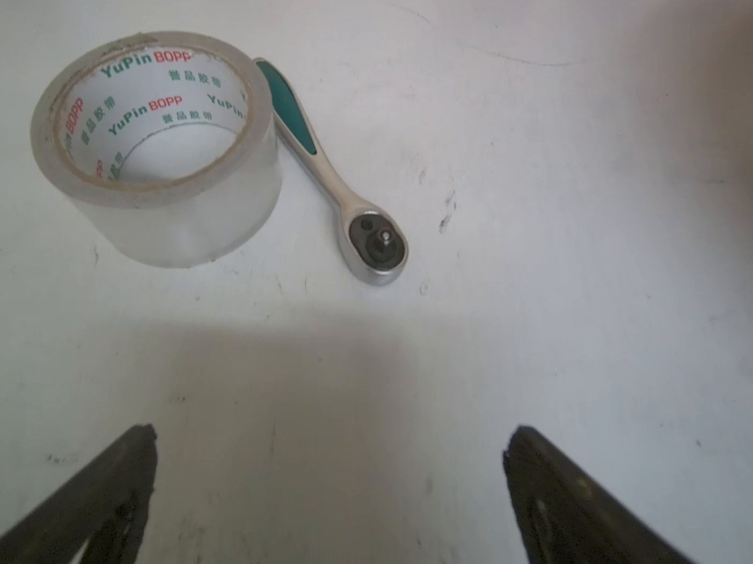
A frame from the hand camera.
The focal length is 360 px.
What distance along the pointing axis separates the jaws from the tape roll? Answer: 13.8 cm
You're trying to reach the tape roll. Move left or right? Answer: Left
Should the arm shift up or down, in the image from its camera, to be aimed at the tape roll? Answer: Up
